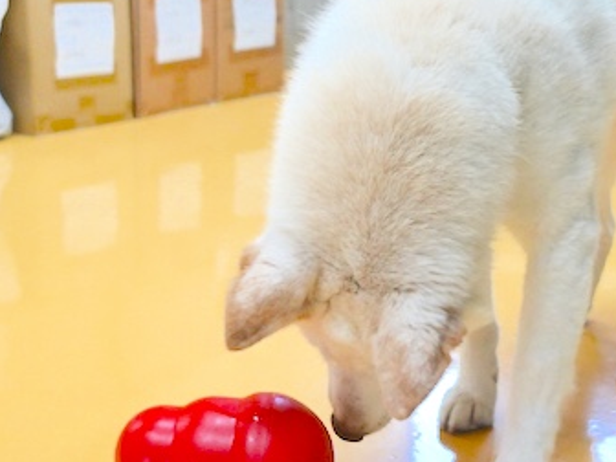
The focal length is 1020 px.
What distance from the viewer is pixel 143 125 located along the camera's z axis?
11.1 feet

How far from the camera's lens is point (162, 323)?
185 centimetres

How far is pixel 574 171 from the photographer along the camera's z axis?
3.95ft

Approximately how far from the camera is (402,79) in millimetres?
1091

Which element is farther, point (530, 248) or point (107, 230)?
point (107, 230)

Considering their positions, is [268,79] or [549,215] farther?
[268,79]

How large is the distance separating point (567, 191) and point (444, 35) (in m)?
0.24

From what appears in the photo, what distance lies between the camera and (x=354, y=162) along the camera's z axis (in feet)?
3.47

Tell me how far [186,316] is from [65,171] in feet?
3.50

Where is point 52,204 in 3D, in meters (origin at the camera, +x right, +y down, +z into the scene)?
(-0.61, -0.07, 2.52)

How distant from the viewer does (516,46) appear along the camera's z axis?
1150mm

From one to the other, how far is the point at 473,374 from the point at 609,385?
307 millimetres

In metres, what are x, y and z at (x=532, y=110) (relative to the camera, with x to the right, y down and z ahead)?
(0.26, -0.14, 1.15)

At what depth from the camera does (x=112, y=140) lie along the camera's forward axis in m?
3.17

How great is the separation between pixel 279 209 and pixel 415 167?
16 cm

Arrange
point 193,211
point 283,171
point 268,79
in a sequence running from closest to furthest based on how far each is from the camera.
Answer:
point 283,171, point 193,211, point 268,79

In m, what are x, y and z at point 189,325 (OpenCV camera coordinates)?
(-0.21, 0.17, 1.85)

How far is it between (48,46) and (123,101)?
36 centimetres

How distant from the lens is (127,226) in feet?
7.79

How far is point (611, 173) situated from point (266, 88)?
7.93 feet

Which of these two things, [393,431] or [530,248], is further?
[393,431]

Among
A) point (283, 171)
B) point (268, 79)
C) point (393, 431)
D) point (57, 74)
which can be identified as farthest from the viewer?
point (268, 79)

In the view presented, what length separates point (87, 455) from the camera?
1.43m
